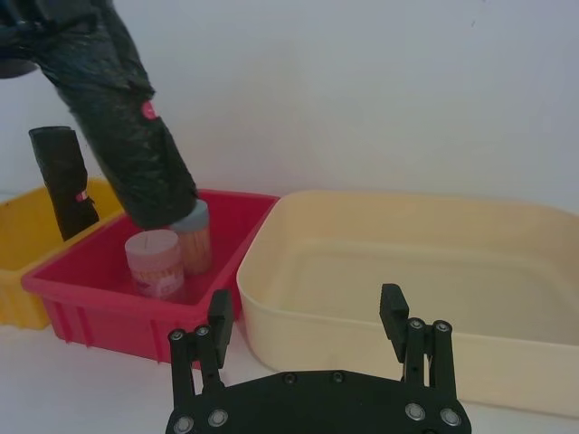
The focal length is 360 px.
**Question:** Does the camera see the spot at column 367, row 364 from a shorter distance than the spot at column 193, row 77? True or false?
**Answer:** True

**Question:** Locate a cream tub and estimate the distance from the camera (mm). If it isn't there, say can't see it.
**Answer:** column 507, row 299, 396 millimeters

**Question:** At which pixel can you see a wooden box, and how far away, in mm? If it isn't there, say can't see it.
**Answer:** can't see it

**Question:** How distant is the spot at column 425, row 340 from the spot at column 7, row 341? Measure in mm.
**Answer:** About 385 millimeters

